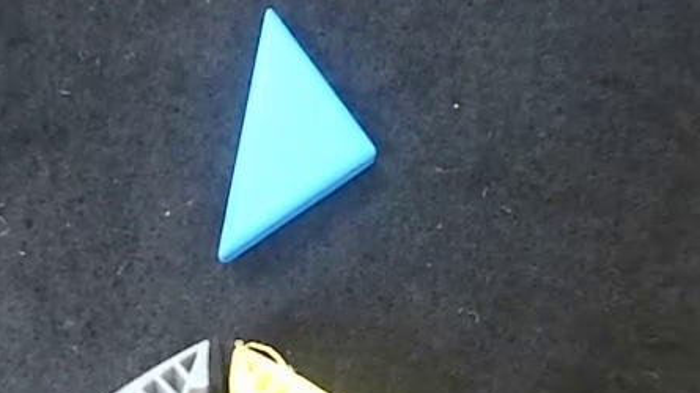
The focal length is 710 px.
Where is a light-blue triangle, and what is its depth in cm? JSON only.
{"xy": [288, 140], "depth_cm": 12.6}
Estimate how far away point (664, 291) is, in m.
0.13
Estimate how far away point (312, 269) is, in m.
0.13
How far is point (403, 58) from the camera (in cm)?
13.4
